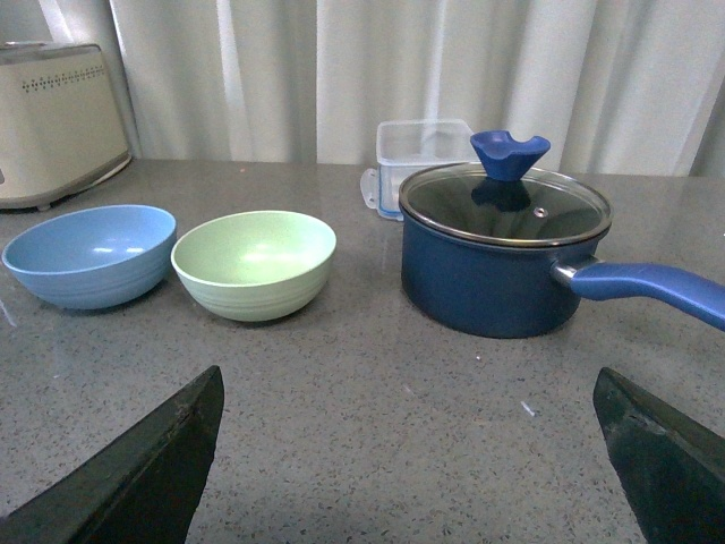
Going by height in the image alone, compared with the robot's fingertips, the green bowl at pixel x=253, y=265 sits higher.
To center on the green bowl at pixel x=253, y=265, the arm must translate left.
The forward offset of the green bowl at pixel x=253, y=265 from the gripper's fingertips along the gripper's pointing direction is 0.297 m.
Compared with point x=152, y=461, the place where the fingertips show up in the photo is higher.
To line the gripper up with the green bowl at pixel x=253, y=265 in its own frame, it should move 0.112 m to the left and 0.133 m down.
